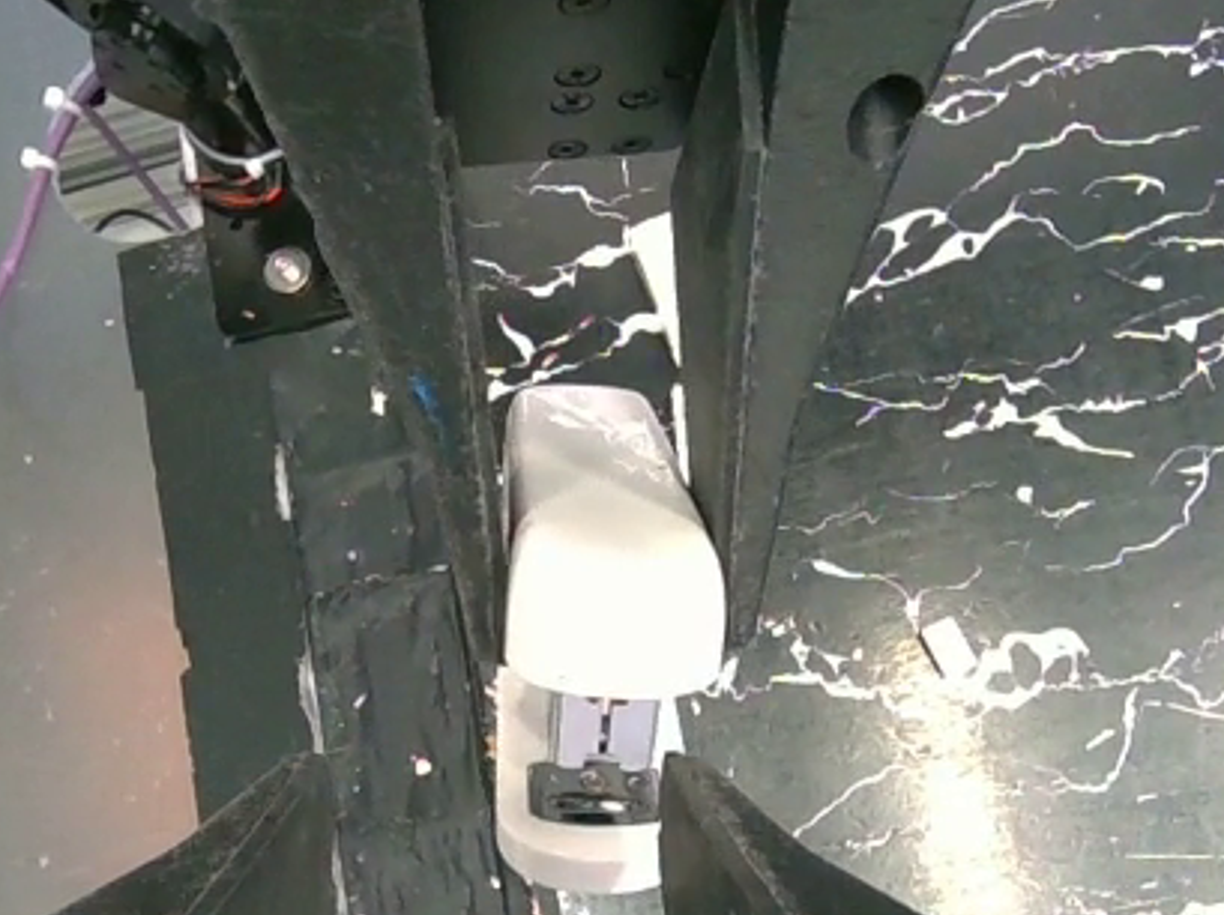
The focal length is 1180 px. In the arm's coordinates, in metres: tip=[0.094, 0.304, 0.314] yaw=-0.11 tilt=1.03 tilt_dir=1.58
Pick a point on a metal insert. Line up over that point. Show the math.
Metal insert: pixel (585, 781)
Going straight down, the gripper lands at: (523, 784)
Offset right in the image ≈ 0.009 m
Offset up in the image ≈ 0.000 m
Image right, in the arm's axes = (cos(yaw), sin(yaw)) = (cos(-0.11), sin(-0.11)) = (0.994, -0.110)
Image up, in the arm's axes = (-sin(yaw), cos(yaw)) = (0.110, 0.994)
Move = offset right × image right + offset up × image up = 0.009 × (0.994, -0.110) + 0.000 × (0.110, 0.994) = (0.009, -0.001) m
Target = tip + move = (0.094, 0.304) + (0.009, -0.001) = (0.103, 0.303) m
Length of the move = √(0.009² + (-0.001)²) = 0.009 m
Already lined up (within 0.02 m)? 0.009 < 0.02, so yes
